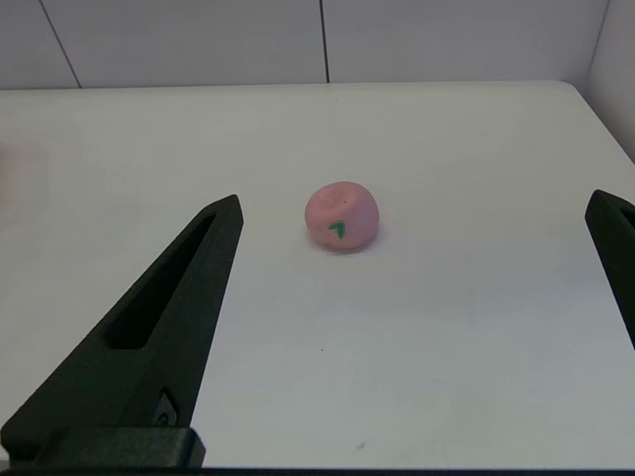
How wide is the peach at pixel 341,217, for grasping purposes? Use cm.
6.0 cm
